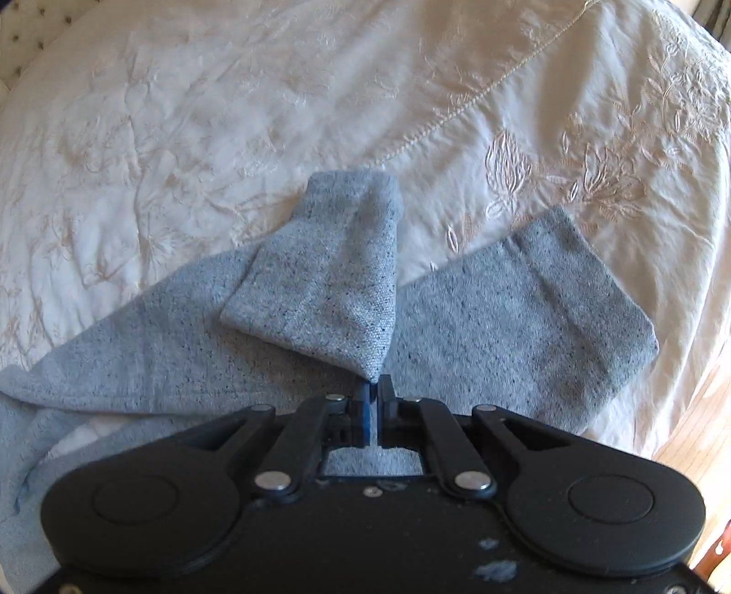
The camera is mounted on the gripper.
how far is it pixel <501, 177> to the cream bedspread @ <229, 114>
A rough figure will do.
29 centimetres
